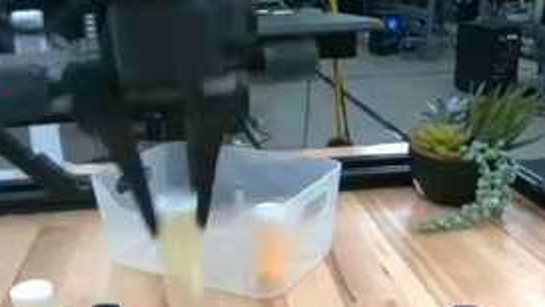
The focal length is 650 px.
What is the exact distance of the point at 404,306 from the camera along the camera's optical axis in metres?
0.50

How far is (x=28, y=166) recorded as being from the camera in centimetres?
70.6

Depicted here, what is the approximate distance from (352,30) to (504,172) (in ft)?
1.93

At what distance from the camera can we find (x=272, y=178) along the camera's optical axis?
62.7 centimetres

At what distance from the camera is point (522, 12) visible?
4.83m

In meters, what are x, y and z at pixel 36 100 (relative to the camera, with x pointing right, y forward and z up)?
(-0.123, 0.333, 0.027)

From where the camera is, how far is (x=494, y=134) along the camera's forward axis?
684mm

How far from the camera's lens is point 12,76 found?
0.33 metres

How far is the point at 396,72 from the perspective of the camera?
16.893ft

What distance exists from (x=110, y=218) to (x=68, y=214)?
165mm

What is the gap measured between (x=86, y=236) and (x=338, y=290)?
0.892 feet

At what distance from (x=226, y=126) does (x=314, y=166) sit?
0.24m

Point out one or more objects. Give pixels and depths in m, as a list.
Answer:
- orange bottle (268, 246): 0.502 m

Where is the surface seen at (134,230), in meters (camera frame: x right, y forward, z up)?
(-0.120, 0.551, -0.067)

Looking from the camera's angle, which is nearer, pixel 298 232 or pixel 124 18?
pixel 124 18

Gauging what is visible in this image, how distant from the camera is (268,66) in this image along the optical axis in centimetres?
36.6

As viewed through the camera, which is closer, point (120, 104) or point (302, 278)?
point (120, 104)

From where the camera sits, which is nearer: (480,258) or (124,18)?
(124,18)
